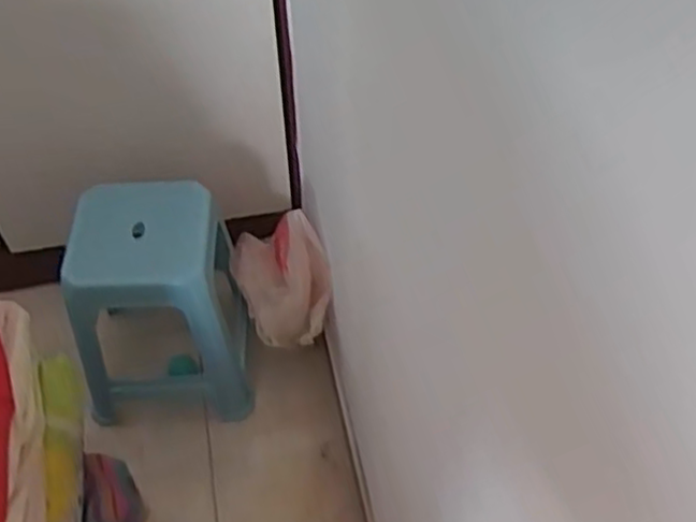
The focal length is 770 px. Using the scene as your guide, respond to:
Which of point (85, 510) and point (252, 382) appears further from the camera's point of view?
point (252, 382)

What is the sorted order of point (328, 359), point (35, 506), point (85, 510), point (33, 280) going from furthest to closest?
point (33, 280) > point (328, 359) > point (85, 510) > point (35, 506)

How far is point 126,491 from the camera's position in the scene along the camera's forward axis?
1577 millimetres

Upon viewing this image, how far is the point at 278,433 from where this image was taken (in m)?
1.834

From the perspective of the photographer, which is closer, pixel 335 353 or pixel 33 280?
pixel 335 353

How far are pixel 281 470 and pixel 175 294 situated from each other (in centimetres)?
63.7

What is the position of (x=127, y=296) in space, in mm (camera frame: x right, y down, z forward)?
(-418, 68, 1446)

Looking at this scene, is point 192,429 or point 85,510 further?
point 192,429

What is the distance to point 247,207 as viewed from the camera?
2.573 metres

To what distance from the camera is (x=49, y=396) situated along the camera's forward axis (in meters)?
1.343

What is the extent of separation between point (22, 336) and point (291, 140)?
42.62 inches

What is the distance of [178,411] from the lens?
1853 mm

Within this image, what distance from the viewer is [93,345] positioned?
5.595 feet

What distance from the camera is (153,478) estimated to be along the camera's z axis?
1.905 meters

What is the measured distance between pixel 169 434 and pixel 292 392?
0.334m

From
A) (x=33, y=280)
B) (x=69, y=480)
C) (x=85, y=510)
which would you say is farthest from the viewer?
(x=33, y=280)

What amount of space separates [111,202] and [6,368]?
458 mm

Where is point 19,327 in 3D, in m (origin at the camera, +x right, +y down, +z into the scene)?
(-0.553, 0.111, 1.287)

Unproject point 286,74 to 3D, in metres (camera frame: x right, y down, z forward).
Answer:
(-0.162, -0.487, 2.002)

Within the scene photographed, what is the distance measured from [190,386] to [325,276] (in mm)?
400

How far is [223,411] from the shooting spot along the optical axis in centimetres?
182.5

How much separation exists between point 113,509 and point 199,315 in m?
0.415

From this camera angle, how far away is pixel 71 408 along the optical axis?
1356 mm
